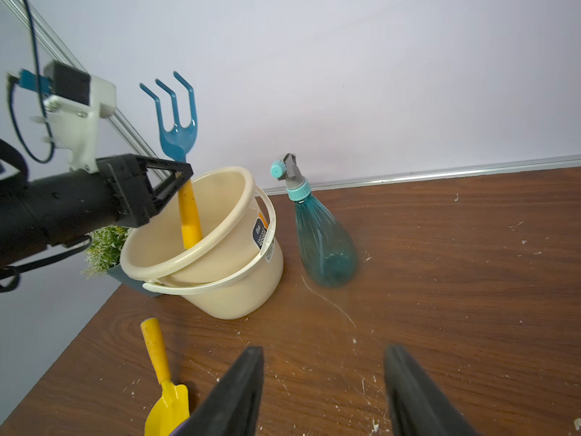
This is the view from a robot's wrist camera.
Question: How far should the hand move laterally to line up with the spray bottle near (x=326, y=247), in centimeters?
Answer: Right: 1.9 centimeters

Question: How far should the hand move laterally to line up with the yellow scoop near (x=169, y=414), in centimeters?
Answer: Left: 21.6 centimeters

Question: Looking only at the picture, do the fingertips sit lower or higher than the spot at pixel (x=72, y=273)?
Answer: Lower

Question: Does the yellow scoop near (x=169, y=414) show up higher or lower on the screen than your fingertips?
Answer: Lower

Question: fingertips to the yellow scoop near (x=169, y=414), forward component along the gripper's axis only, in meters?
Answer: 0.139 meters

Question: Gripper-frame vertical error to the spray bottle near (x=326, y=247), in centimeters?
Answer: Down: 11.4 centimeters

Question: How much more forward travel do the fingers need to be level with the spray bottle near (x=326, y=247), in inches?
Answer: 9.9 inches

